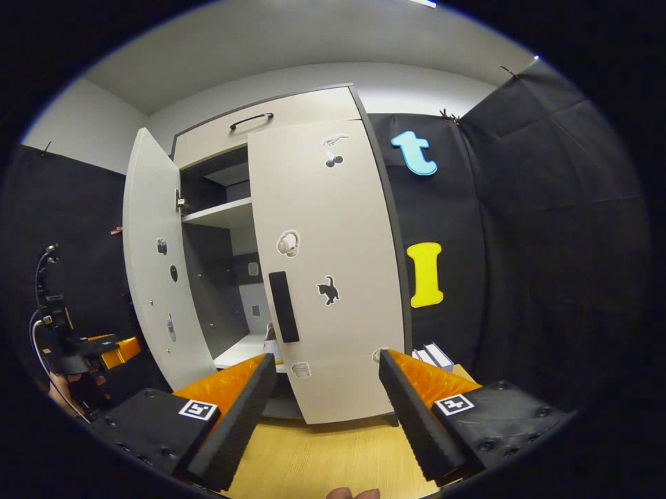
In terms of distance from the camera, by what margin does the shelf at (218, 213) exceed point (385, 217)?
3.5 inches.
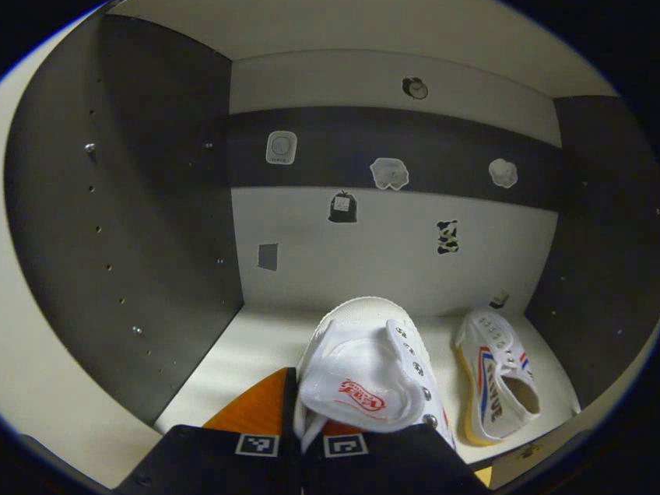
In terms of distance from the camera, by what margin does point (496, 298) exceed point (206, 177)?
3.5 inches.
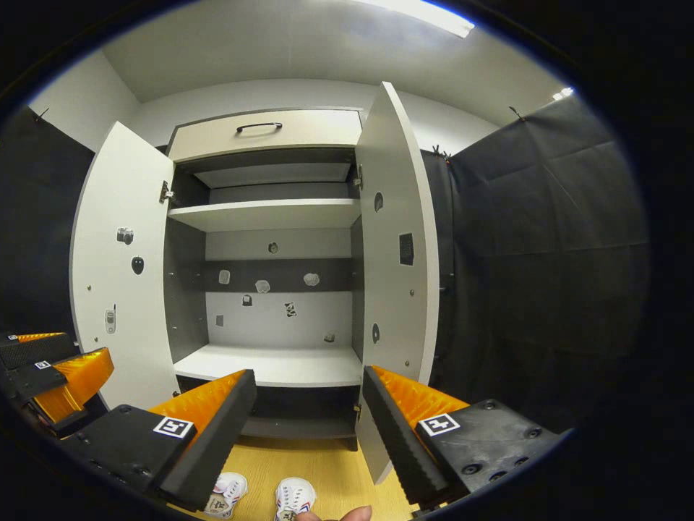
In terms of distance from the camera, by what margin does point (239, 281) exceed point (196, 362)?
9.7 inches.
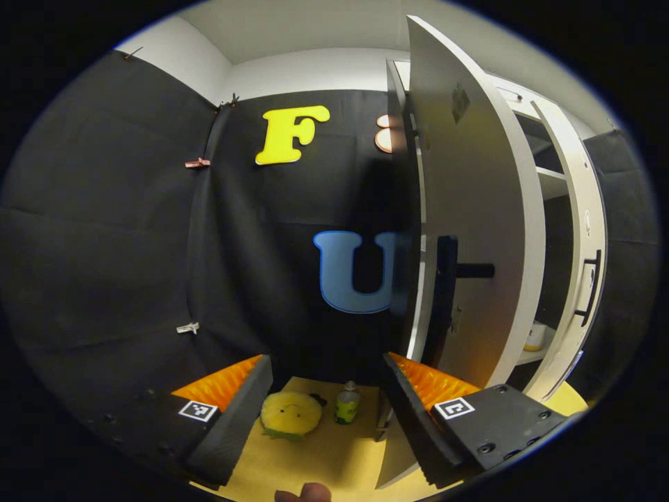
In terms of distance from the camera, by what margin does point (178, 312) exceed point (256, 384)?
21.0 inches.
